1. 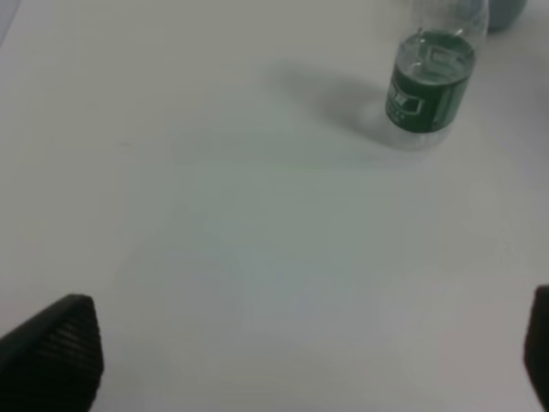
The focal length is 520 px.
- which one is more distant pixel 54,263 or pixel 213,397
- Pixel 54,263.
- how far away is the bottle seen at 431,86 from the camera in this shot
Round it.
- About 36 centimetres.
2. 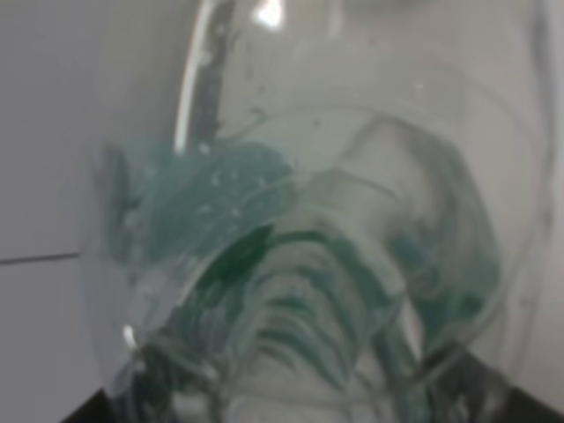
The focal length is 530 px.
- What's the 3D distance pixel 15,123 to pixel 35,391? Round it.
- About 17 centimetres.
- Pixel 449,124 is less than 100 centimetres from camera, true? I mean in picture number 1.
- Yes.
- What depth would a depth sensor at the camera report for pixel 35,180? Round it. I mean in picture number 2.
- About 34 centimetres.
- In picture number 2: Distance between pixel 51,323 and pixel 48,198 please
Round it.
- About 8 centimetres.
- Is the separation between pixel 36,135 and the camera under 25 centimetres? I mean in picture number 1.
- No.
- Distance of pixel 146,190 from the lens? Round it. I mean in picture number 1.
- About 39 centimetres.
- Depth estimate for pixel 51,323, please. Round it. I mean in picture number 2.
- About 35 centimetres.
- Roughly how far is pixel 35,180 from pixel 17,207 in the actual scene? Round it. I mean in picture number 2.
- About 2 centimetres.
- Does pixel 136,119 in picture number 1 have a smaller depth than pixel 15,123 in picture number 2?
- No.
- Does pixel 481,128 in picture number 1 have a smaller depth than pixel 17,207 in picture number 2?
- No.
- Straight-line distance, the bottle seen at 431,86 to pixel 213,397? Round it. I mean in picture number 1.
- About 25 centimetres.
